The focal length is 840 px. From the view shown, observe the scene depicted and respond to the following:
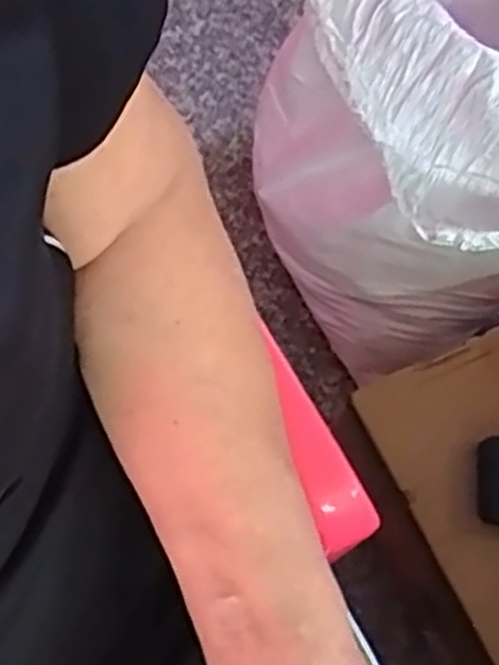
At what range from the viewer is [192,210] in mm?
348

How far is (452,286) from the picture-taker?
0.819m

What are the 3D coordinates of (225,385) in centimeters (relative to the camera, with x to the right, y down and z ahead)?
(-0.9, 2.1, 32.7)

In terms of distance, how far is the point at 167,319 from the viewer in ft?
1.083

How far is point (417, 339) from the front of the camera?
86.5 cm

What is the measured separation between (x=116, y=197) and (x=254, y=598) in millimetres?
156

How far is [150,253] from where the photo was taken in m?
0.336

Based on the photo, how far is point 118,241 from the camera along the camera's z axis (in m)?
0.335

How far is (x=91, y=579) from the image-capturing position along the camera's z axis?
34.1cm

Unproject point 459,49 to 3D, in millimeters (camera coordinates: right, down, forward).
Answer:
(152, -203, 636)

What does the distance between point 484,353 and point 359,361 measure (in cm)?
17.5

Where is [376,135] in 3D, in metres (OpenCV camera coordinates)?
(0.101, -0.154, 0.688)

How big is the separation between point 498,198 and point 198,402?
42.6 cm

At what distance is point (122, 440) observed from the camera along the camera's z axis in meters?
0.343

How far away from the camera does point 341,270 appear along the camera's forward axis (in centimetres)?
84.0

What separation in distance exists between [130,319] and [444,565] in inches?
18.35
